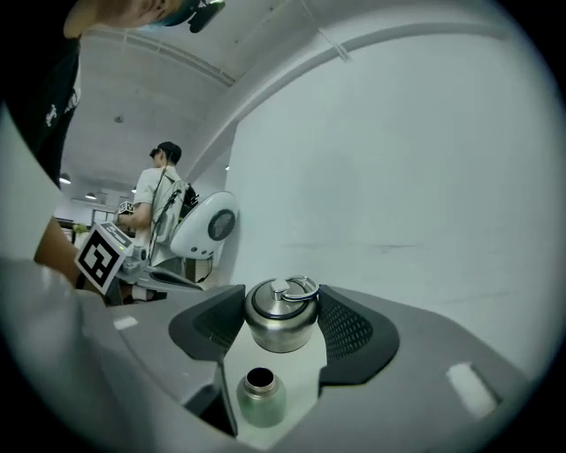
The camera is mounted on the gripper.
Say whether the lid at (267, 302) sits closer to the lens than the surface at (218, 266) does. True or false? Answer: true
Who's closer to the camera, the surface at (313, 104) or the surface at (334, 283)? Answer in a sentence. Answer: In the comparison between the surface at (313, 104) and the surface at (334, 283), the closer to the camera is the surface at (334, 283).
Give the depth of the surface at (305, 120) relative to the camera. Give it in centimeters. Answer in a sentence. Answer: Judging by eye, the surface at (305, 120) is 52.9 cm from the camera.
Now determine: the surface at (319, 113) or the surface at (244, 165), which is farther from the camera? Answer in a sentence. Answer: Depth comparison of the surface at (319, 113) and the surface at (244, 165): the farther is the surface at (244, 165).
